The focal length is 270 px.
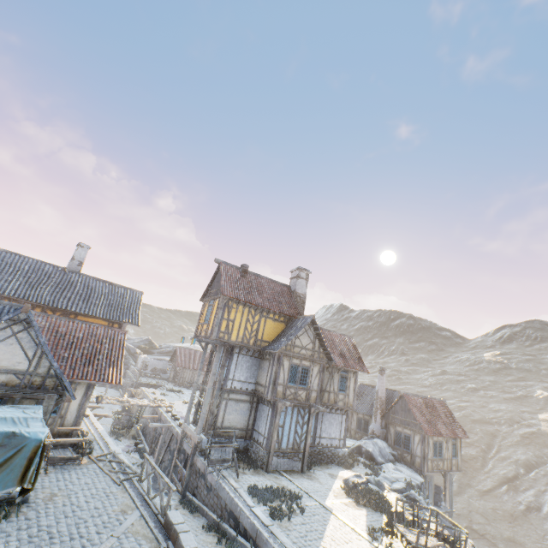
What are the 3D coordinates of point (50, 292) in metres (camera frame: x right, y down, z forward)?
(-15.67, 1.29, 19.17)

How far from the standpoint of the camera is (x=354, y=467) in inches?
821

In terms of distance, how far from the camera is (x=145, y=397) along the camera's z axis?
33.2 meters

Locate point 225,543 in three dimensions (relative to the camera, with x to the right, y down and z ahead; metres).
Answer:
(-2.05, 11.40, 11.60)

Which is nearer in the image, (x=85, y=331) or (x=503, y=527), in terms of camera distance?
(x=85, y=331)

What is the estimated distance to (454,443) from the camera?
26359 mm

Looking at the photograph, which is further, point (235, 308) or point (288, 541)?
point (235, 308)

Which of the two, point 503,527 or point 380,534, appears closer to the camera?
point 380,534

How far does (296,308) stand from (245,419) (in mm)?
8937

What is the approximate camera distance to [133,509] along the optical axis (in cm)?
1041

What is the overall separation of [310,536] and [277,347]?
9.33 meters

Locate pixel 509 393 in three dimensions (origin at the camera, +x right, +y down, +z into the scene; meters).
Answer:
(57.90, 29.43, 67.50)

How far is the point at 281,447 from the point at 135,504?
9.42 meters

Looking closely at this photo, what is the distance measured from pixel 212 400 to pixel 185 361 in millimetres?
30135

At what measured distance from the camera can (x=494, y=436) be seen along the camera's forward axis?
50.2m

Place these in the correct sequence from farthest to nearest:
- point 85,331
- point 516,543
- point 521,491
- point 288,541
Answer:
point 521,491 > point 516,543 > point 85,331 > point 288,541

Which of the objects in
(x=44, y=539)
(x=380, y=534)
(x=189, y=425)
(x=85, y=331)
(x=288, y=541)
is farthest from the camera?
(x=189, y=425)

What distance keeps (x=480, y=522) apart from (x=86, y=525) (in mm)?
45633

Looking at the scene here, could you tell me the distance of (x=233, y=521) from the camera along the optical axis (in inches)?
489

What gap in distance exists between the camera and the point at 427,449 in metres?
23.9

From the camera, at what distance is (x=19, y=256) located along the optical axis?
19484 millimetres

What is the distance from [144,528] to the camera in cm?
945

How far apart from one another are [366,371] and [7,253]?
92.9 feet
